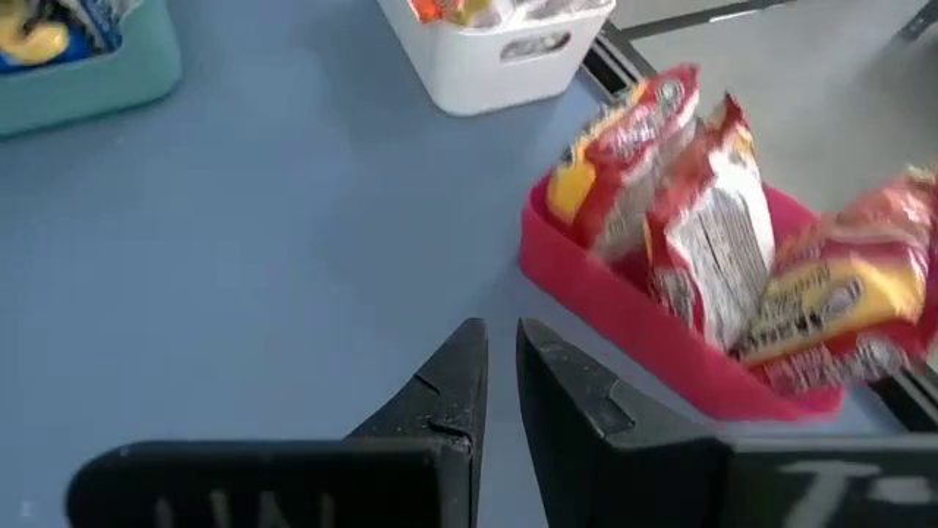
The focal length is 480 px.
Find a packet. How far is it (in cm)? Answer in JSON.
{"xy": [708, 220], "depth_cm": 22.7}
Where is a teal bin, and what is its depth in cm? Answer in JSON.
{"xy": [53, 94], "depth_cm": 29.4}
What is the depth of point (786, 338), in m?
0.23
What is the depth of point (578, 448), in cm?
7.4
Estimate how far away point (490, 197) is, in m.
0.35
